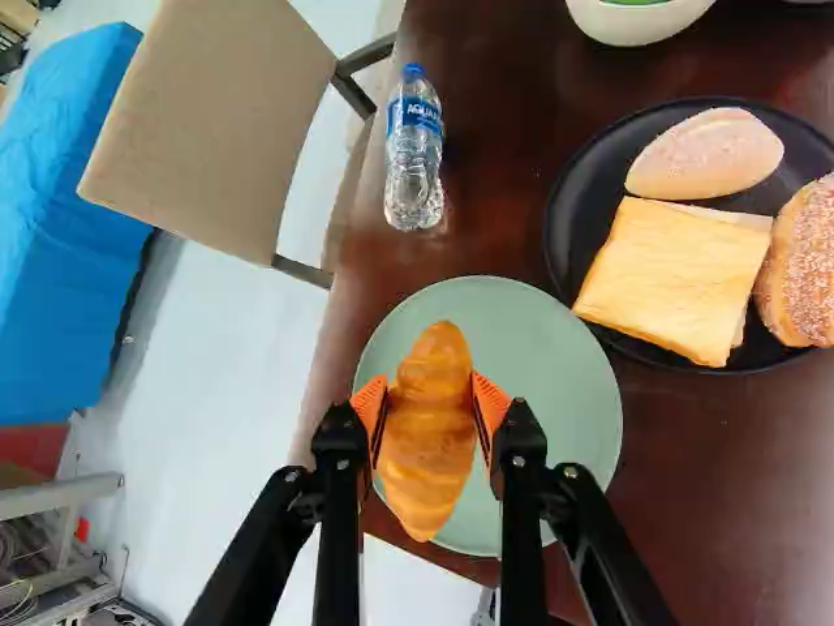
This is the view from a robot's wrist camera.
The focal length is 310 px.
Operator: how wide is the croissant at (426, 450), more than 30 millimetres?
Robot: yep
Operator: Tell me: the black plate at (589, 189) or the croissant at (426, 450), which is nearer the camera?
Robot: croissant
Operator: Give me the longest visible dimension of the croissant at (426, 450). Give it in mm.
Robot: 120
